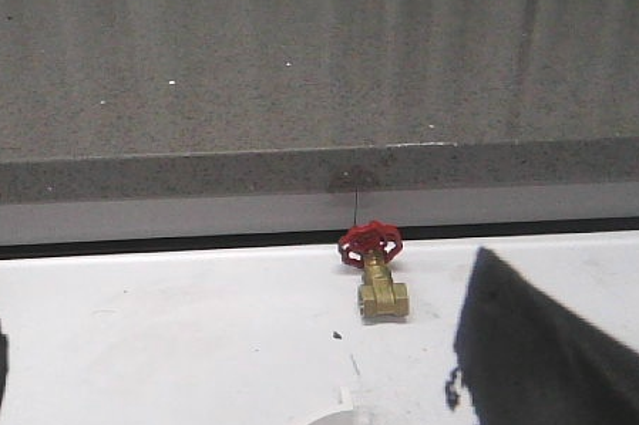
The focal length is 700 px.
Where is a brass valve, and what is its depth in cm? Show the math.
Location: (382, 296)
Edges: (368, 224), (378, 316)
Apparent span = sqrt((378 - 368)^2 + (316 - 224)^2) = 93 px
Real span ≈ 7.2 cm
Distance from the camera = focal length * real span / apparent span = 700 * 7.2 / 93 = 54.2 cm
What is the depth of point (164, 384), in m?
0.48
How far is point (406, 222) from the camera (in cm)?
60.8
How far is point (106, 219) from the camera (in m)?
0.60
